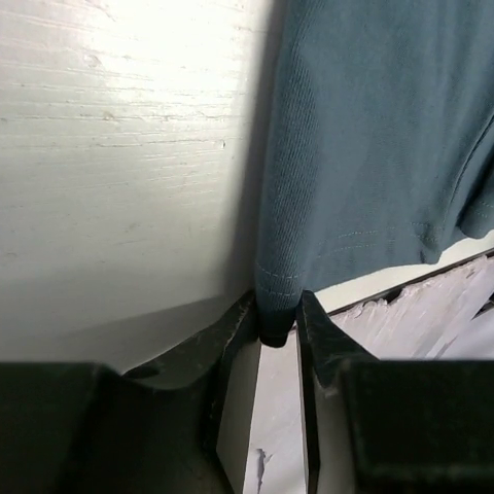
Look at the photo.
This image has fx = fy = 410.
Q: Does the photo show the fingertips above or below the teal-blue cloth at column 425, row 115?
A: below
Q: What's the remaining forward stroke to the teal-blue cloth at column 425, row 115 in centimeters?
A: 4.7
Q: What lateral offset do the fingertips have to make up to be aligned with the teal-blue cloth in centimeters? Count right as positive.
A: 5.3
